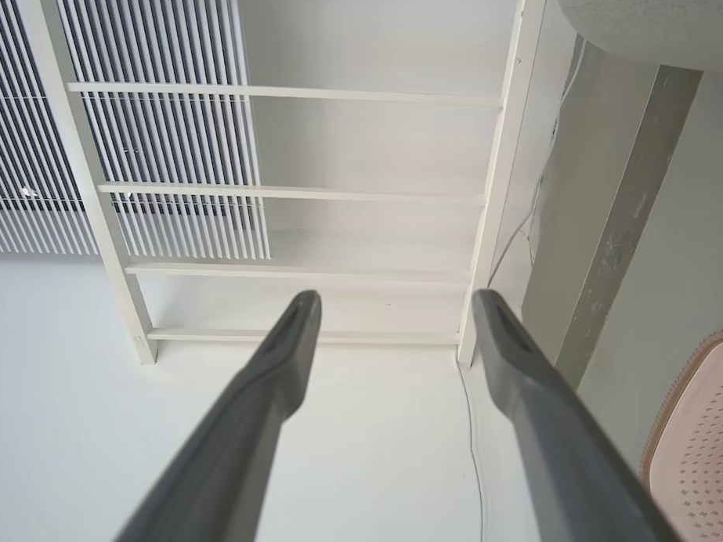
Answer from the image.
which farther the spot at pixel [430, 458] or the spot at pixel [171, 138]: the spot at pixel [430, 458]
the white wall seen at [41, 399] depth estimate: 101 cm
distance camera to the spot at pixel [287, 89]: 71 cm
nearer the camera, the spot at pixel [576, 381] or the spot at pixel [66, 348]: the spot at pixel [576, 381]
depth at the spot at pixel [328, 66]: 90 cm
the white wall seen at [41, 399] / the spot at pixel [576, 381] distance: 133 cm
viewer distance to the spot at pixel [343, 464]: 95 cm
